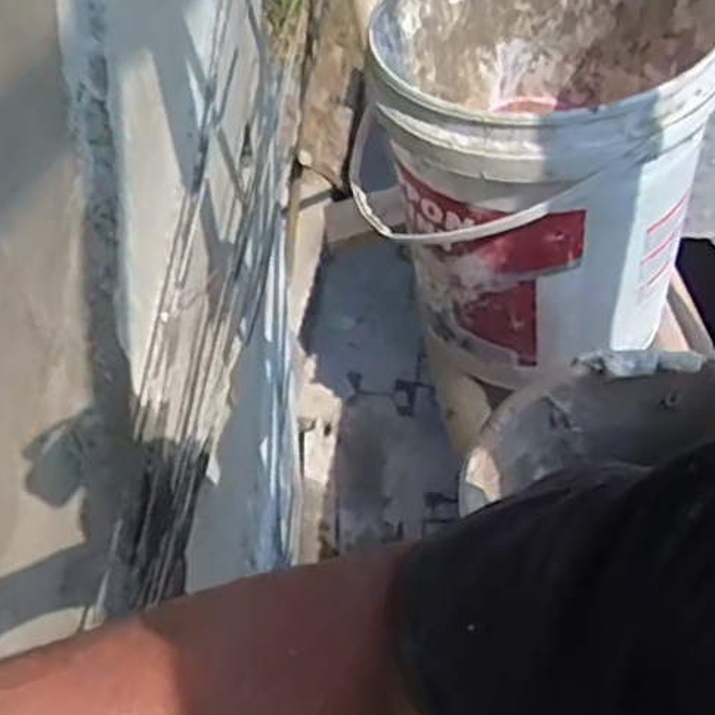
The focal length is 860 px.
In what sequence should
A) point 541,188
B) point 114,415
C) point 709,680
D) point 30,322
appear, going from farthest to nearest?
point 114,415 → point 30,322 → point 541,188 → point 709,680

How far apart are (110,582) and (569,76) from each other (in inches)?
29.58

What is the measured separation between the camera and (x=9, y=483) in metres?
0.74

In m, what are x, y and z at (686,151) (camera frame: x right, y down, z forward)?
(0.273, -0.171, 0.713)

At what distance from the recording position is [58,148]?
819 mm

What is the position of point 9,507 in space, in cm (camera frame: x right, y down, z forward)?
(-30.1, 13.0, 74.5)

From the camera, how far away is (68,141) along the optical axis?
0.84 meters

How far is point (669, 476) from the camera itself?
288 mm

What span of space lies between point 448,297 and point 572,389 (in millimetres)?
200

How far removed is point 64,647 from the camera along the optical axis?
0.36 meters

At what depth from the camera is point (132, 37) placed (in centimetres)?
99.6

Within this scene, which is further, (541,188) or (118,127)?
(118,127)

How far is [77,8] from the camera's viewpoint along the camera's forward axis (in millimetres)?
848

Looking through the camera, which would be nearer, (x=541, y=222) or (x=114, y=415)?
(x=541, y=222)

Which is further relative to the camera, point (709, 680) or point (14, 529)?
point (14, 529)

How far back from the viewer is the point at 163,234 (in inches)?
45.32

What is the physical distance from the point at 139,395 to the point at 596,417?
1.830 ft

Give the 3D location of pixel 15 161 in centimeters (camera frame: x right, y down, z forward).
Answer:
(-29.3, -16.8, 73.0)

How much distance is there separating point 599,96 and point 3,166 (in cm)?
62.7

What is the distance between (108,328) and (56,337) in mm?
112

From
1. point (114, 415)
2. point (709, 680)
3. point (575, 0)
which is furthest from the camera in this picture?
point (114, 415)

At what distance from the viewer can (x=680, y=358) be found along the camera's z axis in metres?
0.70

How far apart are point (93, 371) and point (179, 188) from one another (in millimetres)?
451
